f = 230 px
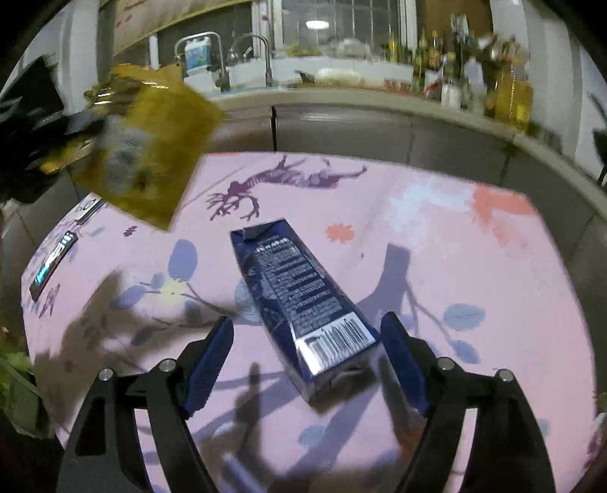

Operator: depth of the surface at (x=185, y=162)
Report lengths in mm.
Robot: 106
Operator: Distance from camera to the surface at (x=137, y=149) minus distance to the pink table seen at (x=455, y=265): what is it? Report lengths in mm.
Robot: -100
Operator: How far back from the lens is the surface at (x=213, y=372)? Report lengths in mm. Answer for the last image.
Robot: 85
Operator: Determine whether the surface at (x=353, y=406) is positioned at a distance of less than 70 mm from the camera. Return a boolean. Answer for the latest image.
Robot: false
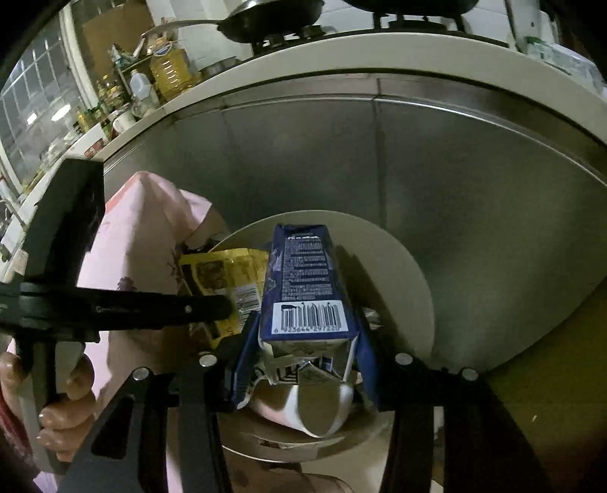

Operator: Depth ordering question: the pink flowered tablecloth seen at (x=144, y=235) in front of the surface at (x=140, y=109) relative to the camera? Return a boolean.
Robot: true
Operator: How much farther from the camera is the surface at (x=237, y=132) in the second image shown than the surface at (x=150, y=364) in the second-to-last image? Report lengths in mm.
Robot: 326
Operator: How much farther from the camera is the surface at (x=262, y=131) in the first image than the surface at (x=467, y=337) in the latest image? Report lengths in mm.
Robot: 155
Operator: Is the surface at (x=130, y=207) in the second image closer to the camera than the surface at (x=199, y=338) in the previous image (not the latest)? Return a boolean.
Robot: false
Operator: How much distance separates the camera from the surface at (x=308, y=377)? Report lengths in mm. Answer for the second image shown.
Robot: 103
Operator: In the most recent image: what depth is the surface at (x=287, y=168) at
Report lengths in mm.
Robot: 448
